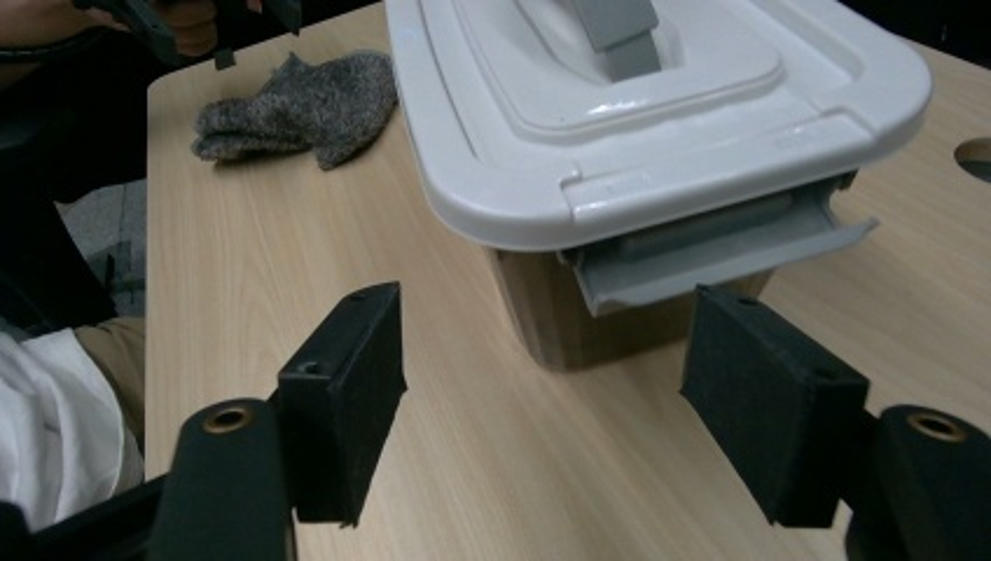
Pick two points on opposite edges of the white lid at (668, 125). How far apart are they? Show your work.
Physical size ~ 15.8 cm
Endpoints: (410, 125), (917, 125)
Apparent size = 917 - 410 = 507 px
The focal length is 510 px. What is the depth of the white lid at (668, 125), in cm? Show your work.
Distance from the camera = focal length * physical size / apparent size = 510 * 15.8 / 507 = 15.9 cm
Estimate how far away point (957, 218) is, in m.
0.29
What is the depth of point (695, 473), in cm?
21.9
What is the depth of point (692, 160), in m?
0.15
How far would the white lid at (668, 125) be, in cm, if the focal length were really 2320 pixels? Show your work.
Distance from the camera = focal length * physical size / apparent size = 2320 * 15.8 / 507 = 72.3 cm
